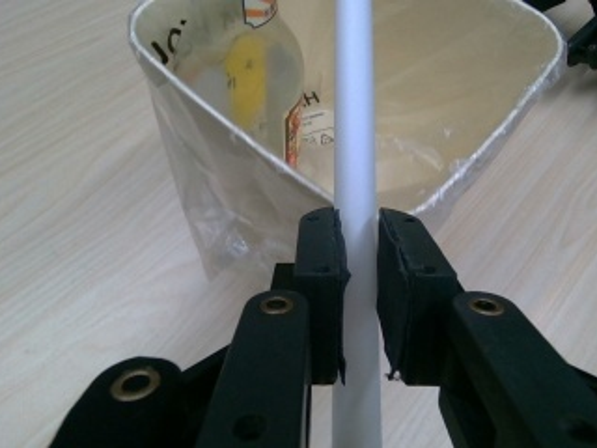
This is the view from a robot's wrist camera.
real distance the spot at 560,329 to the cream plastic bin located at 450,178 (centimeters)	19.3
the cream plastic bin located at 450,178 distance from lens (centimeters)	14.4
estimated depth of the long white tube located at 355,122 (centimeters)	11.1
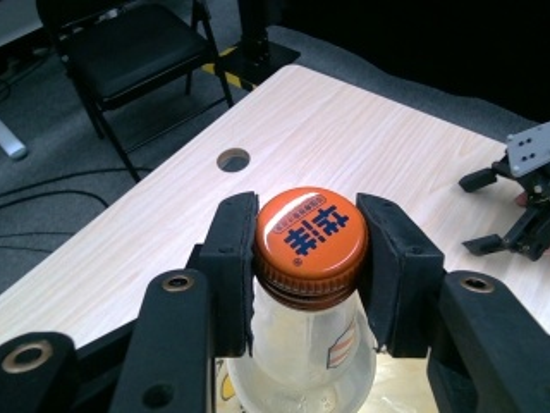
real distance the orange cap located at 310,233 to the spot at 181,188 (centimeters)	46.2
the orange cap located at 310,233 distance from lens (centimeters)	9.0
estimated depth of the spot at 181,188 (centimeters)	52.8
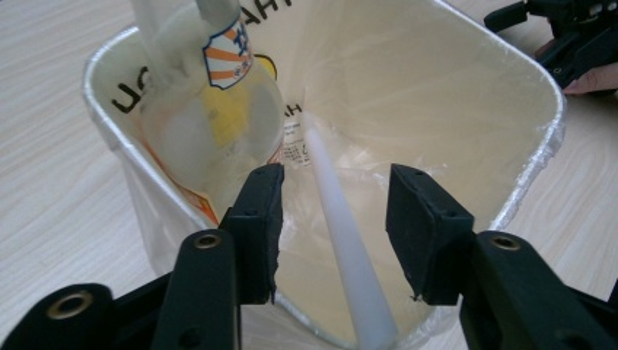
real distance the spot at 19,299 to the spot at 79,226 (centimeters)	5.5
the spot at 19,299 distance from lens (centimeters)	20.9
estimated depth of the spot at 79,226 (centimeters)	23.3
